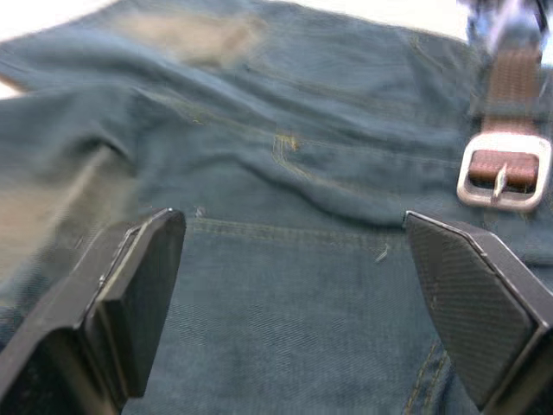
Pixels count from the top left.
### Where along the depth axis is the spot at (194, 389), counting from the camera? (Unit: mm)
166 millimeters

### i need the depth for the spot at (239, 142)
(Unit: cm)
27.8 centimeters

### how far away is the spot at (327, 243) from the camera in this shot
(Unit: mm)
217 millimeters

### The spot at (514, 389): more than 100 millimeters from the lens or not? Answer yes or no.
no

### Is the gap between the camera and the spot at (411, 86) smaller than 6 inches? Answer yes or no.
no

